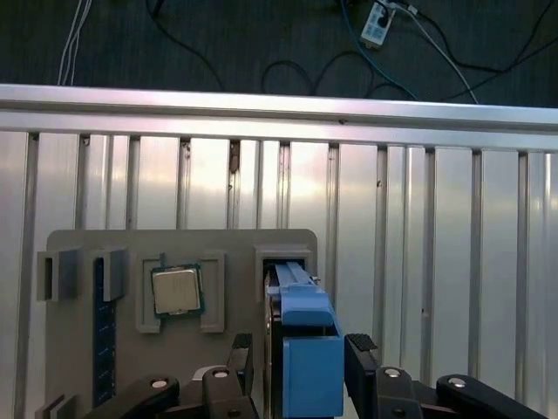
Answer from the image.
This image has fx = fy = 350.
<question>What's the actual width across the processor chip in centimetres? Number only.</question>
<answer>3.4</answer>
